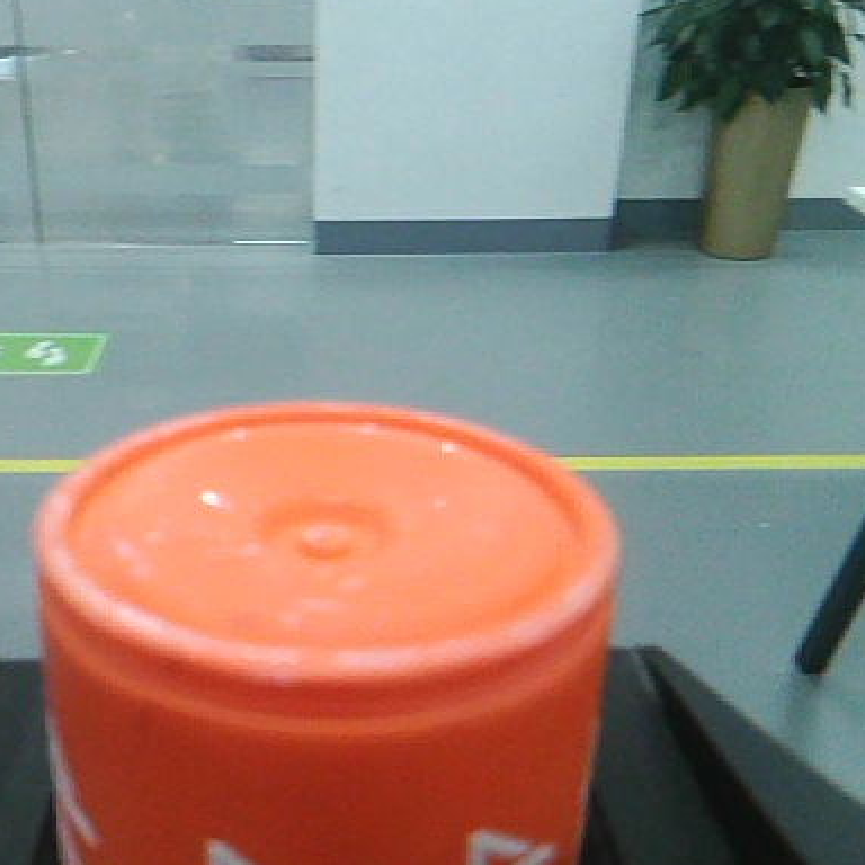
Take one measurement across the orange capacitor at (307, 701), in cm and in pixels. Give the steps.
Real size ≈ 4.0 cm
Edges: (48, 701), (600, 701)
Size in pixels = 600 − 48 = 552 px
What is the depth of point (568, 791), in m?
0.081
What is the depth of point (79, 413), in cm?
253.6
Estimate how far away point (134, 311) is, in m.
3.138
